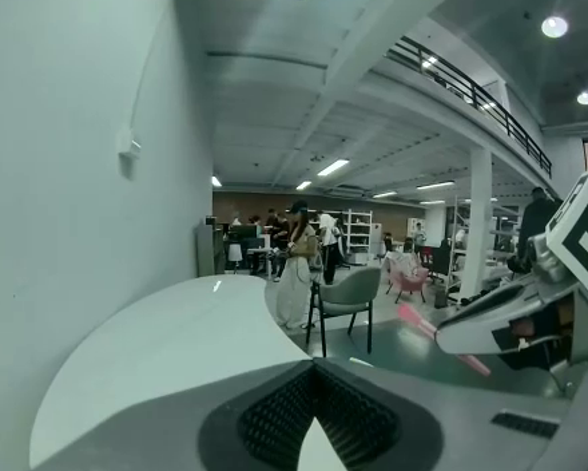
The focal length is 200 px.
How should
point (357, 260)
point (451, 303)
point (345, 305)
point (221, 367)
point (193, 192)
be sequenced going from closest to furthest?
point (221, 367) < point (345, 305) < point (193, 192) < point (451, 303) < point (357, 260)

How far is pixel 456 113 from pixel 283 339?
322.7 cm

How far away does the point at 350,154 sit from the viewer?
3.925 m

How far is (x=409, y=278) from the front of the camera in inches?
131.30

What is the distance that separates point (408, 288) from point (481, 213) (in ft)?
5.984

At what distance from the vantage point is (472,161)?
2392 mm

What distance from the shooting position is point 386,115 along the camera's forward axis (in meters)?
2.482

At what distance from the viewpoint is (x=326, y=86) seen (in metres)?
1.705

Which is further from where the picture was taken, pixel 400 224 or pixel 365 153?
pixel 400 224

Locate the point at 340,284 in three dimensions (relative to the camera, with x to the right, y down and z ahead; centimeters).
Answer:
(30.3, 32.0, 127.9)

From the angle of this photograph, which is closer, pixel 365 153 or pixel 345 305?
pixel 345 305

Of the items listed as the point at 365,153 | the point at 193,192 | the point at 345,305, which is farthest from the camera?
the point at 365,153

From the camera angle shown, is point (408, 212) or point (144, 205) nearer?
point (144, 205)

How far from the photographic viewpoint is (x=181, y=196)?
1322 mm

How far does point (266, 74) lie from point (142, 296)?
198.1 cm

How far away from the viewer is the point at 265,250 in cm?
455.6

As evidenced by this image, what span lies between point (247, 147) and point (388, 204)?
3.754 metres

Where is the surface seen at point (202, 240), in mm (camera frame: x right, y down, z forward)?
(-781, 30, 1666)

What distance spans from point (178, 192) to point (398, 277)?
12.028 feet

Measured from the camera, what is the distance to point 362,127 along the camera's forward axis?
2.919 meters

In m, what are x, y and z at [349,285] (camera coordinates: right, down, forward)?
(0.364, 0.328, 1.267)

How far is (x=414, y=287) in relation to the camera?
330.9cm

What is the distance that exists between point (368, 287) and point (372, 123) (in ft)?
8.537
